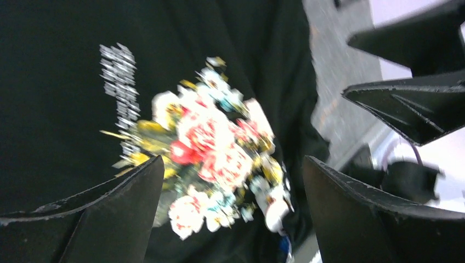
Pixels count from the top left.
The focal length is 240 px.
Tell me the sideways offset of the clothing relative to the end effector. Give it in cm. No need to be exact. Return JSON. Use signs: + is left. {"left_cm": 15}
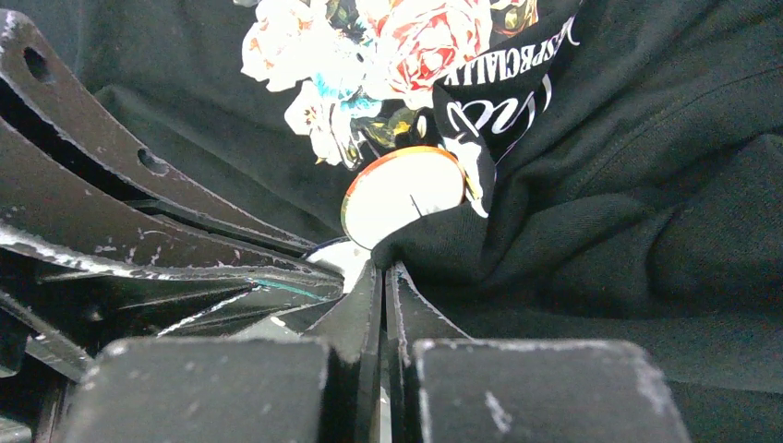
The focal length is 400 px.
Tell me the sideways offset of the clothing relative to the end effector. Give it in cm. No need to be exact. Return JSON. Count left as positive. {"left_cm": -9}
